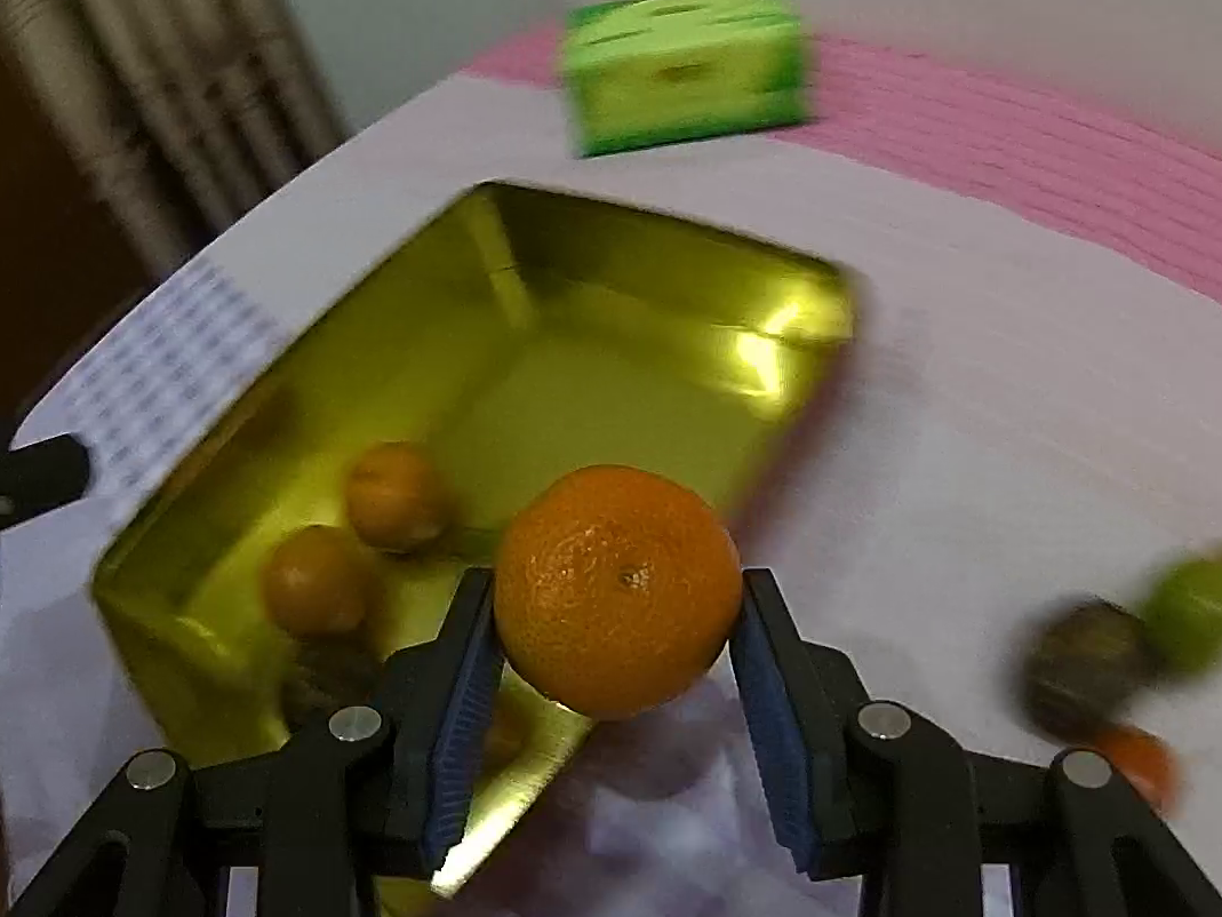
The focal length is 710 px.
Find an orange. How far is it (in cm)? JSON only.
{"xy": [616, 582], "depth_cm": 10.0}
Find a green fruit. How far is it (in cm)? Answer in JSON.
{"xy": [1200, 603], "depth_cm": 13.3}
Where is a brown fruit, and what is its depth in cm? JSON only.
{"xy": [318, 582], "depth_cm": 20.2}
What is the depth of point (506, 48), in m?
0.531
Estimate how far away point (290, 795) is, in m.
0.062
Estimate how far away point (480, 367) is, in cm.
28.4
